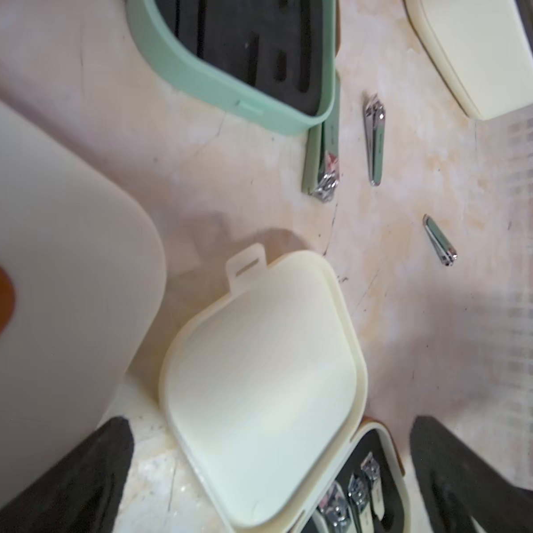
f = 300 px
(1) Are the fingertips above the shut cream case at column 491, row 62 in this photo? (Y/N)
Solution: N.
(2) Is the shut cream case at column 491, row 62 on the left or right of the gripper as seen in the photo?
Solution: Right, as far as I can tell.
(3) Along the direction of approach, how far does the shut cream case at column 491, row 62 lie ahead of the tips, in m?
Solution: 0.259 metres along the approach axis.
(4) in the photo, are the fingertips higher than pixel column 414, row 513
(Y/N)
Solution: Y.
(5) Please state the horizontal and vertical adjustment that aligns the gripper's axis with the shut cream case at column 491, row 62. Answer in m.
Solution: Shift 0.206 metres right and 0.118 metres up.
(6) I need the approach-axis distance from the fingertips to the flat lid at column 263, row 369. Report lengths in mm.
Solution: Approximately 49 millimetres.
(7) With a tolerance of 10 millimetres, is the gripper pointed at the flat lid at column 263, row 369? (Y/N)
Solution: N
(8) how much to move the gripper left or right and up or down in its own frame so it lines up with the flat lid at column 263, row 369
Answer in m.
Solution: It's 0.002 metres left and 0.024 metres down.
